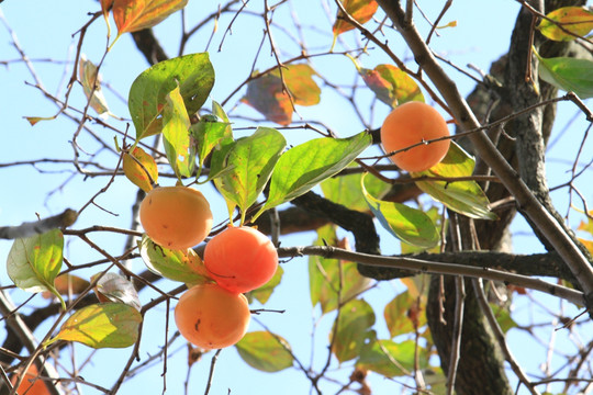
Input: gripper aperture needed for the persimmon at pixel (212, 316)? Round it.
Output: 6 centimetres
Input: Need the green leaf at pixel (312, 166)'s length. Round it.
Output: 12 centimetres
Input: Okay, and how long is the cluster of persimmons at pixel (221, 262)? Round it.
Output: 14 centimetres
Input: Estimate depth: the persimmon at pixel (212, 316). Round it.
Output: 81 centimetres
